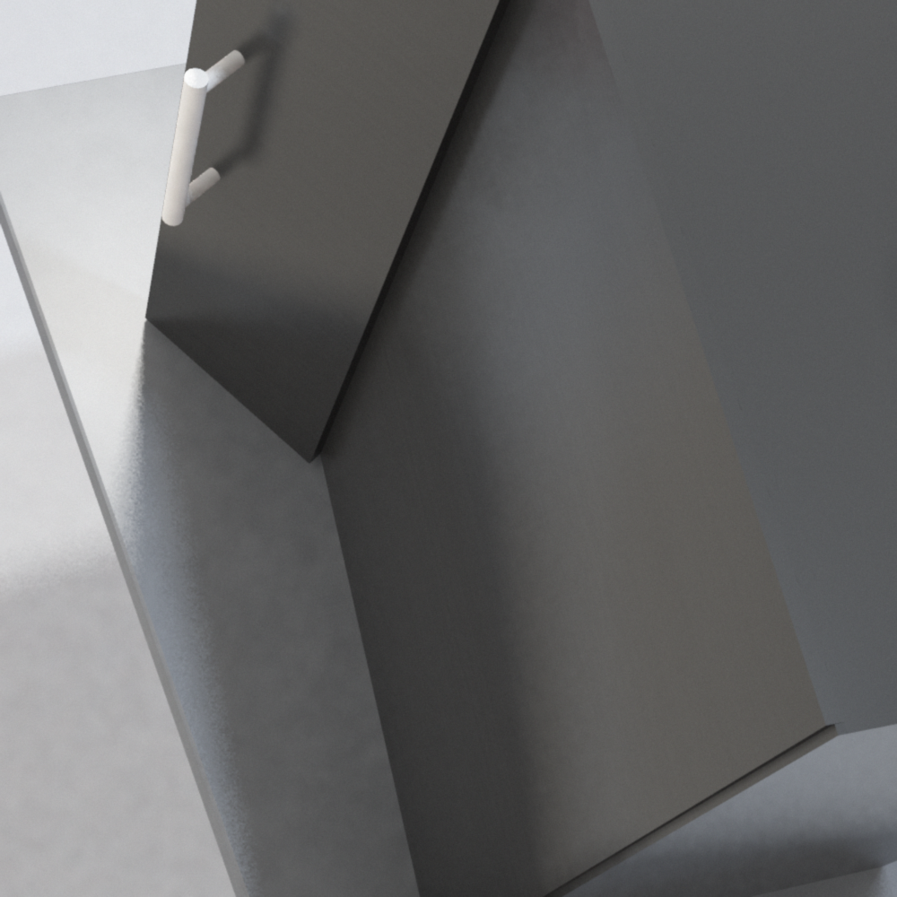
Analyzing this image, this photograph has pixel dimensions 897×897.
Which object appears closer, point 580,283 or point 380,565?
point 580,283

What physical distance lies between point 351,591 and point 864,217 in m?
0.499

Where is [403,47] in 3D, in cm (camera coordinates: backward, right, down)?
(-68.9, -1.9, -16.8)

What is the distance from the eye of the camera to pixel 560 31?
23.74 inches

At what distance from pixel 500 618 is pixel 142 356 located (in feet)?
1.241

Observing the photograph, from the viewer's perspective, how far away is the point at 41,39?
2013 millimetres

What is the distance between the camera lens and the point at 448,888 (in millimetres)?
870

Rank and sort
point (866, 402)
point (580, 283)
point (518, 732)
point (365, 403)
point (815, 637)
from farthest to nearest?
point (365, 403) → point (518, 732) → point (580, 283) → point (866, 402) → point (815, 637)

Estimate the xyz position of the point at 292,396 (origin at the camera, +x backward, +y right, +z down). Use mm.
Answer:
(-971, -92, -30)

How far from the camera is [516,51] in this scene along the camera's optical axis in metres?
0.645

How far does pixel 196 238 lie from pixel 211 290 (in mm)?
40

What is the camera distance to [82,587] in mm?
1738

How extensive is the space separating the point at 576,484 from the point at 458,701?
21.2cm

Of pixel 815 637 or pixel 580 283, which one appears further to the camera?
pixel 580 283

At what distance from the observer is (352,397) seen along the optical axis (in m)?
0.938

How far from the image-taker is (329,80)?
73.8 cm

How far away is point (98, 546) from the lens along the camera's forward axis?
1.761 metres

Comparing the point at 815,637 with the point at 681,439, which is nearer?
the point at 815,637

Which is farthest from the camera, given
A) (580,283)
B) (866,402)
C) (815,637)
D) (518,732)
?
(518,732)

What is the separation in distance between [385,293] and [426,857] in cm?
31.0

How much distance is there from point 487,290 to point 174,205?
0.209m

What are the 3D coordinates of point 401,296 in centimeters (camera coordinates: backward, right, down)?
(-82.6, -2.4, -7.6)

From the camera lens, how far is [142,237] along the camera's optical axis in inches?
41.69
